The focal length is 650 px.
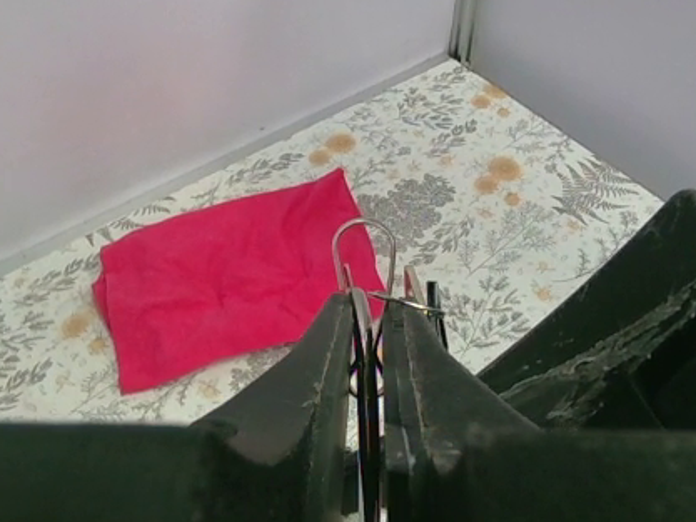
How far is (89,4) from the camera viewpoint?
0.637 m

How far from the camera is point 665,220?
153 mm

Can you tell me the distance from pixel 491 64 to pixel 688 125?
1.089 ft

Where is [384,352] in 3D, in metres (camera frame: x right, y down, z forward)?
(0.006, 0.015, 0.109)

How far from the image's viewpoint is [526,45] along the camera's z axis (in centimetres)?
92.4

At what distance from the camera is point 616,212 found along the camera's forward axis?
791 millimetres

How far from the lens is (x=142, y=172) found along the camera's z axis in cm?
81.8

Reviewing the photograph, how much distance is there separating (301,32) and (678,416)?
0.759 meters

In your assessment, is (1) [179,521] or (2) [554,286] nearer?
(1) [179,521]

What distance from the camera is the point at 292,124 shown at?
35.81 inches

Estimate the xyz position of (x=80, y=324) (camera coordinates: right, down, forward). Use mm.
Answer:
(-282, 67, 704)

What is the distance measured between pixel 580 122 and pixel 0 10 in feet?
2.390

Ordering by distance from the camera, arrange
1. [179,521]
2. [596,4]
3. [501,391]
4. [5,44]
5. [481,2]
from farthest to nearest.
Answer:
[481,2] > [596,4] > [5,44] > [501,391] > [179,521]

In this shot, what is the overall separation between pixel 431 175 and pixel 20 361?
0.514 m

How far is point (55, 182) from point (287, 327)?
0.322 m

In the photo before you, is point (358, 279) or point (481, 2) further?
point (481, 2)

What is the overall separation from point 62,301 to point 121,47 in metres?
0.281

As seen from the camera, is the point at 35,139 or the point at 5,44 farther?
the point at 35,139

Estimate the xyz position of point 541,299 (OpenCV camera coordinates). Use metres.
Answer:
(0.215, 0.042, 0.711)

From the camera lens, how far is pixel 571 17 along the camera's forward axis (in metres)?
0.836

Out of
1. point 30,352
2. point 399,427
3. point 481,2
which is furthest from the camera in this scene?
point 481,2

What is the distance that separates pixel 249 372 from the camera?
26.15 inches

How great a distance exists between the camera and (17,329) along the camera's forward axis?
27.66 inches
